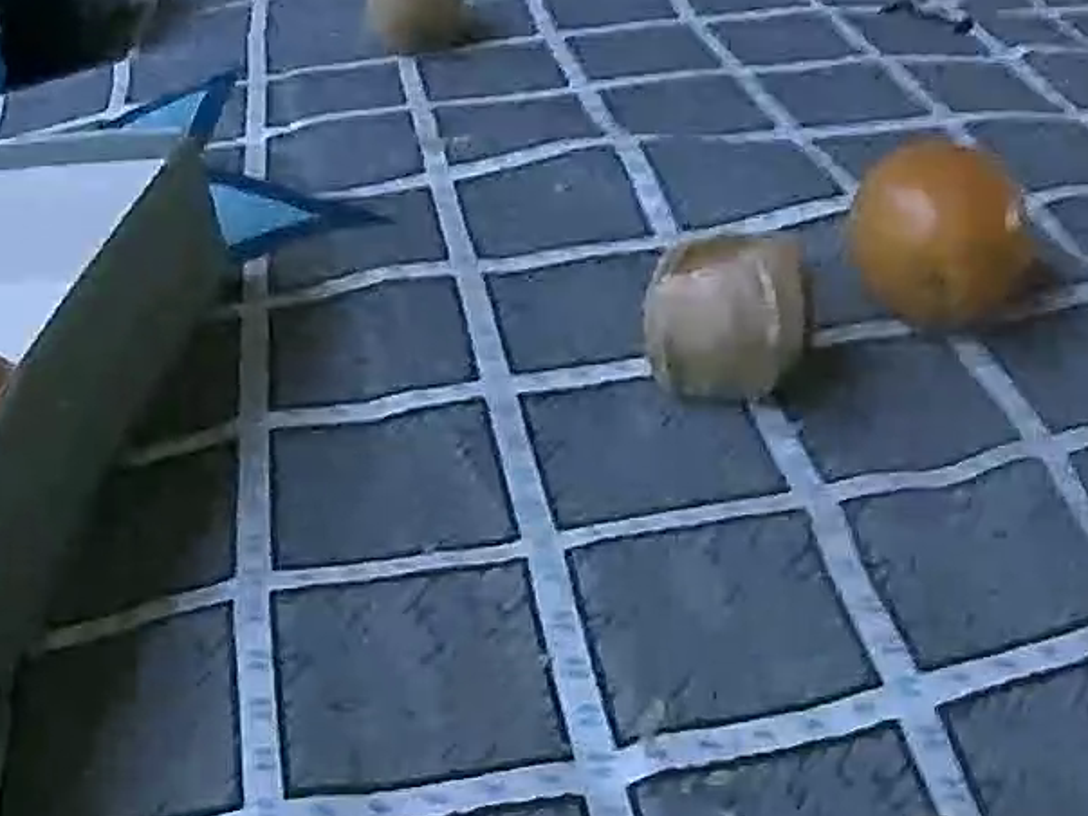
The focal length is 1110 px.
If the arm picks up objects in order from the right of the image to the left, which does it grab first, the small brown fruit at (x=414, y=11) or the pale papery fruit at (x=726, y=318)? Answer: the pale papery fruit
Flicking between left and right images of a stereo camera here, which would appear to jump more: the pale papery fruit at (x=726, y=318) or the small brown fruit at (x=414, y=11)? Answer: the pale papery fruit
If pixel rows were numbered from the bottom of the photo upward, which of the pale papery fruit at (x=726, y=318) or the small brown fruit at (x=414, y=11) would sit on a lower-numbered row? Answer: the pale papery fruit
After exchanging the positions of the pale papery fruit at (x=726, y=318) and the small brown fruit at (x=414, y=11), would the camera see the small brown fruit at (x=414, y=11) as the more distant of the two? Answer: no
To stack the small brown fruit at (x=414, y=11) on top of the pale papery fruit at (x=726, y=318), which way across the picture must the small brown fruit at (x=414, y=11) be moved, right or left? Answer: right
